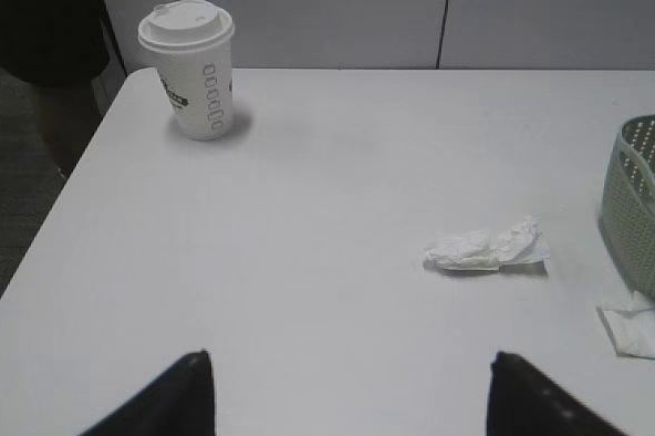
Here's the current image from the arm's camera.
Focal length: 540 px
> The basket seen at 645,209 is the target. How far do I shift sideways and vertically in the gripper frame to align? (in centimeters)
It's 23.1 centimeters right and 4.7 centimeters down in the gripper's frame.
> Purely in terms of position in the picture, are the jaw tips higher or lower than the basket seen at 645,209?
In the picture, the jaw tips appear lower than the basket seen at 645,209.
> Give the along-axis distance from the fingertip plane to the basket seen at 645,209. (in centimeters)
About 30.5 centimeters along the axis.
